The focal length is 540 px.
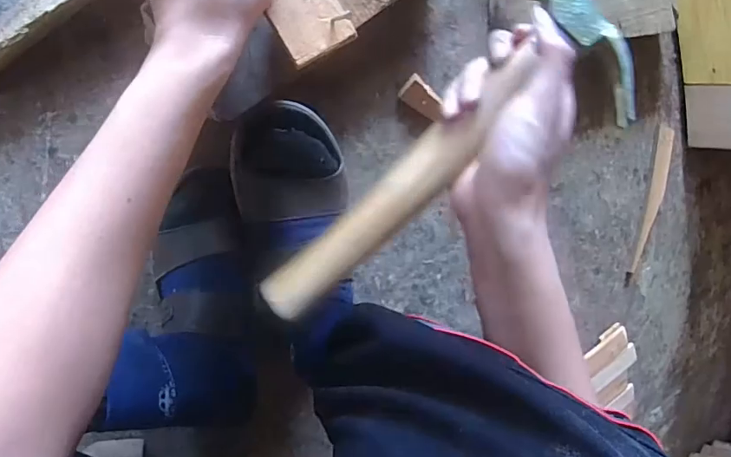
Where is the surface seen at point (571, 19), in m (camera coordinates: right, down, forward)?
(0.139, -0.130, 0.309)

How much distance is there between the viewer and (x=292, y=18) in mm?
270

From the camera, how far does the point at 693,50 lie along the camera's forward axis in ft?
2.22

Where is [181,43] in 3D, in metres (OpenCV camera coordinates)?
(-0.083, -0.087, 0.228)

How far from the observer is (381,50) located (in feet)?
1.79

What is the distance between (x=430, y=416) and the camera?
0.25 metres

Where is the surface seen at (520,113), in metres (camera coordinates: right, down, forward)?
(0.092, -0.064, 0.296)

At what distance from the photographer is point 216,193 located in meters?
0.46

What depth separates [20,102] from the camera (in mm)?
435

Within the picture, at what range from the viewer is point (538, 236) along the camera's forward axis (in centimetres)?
30.5

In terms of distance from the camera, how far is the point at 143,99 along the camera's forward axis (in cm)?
22.3

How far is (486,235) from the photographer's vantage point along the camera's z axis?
0.31 meters
